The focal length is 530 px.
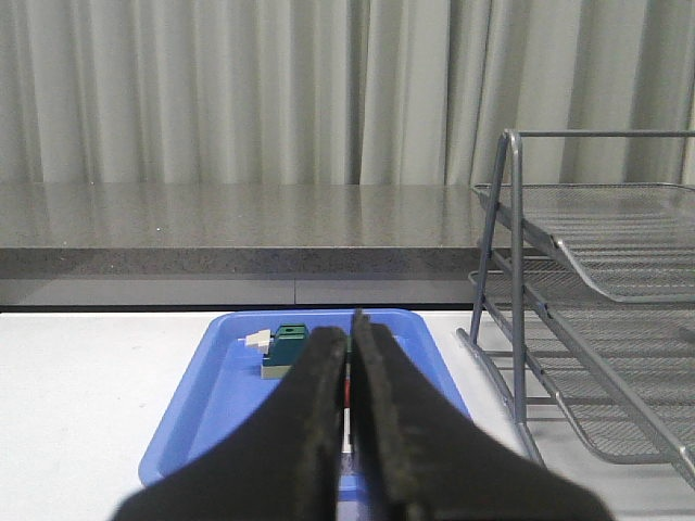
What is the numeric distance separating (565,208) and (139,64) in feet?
3.308

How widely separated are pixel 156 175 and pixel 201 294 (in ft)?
2.102

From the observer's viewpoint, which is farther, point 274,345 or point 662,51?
point 662,51

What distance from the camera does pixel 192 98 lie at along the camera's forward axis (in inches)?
49.01

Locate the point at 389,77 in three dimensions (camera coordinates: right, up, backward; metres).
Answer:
(0.094, 0.364, -1.224)

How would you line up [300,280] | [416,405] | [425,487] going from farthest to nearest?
1. [300,280]
2. [416,405]
3. [425,487]

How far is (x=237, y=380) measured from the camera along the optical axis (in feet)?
1.857

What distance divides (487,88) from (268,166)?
21.26 inches

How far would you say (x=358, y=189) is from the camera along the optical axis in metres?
1.214

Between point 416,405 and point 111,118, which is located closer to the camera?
point 416,405

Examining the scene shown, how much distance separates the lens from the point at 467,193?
1.161m

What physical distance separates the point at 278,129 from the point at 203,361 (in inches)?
30.68

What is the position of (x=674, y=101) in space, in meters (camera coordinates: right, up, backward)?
(0.749, 0.310, -1.233)

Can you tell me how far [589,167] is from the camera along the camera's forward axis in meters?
1.328

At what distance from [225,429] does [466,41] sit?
1006mm

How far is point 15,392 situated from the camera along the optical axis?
1.806 ft

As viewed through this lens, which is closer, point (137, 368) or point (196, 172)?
point (137, 368)

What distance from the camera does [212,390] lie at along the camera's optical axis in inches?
21.31

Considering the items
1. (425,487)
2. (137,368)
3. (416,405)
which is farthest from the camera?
(137,368)

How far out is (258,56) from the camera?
1.218 meters

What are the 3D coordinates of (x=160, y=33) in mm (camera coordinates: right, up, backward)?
(-412, 446, -1176)

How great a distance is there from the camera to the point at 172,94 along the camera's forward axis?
1218 mm

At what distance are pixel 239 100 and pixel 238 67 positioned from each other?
7.0 centimetres
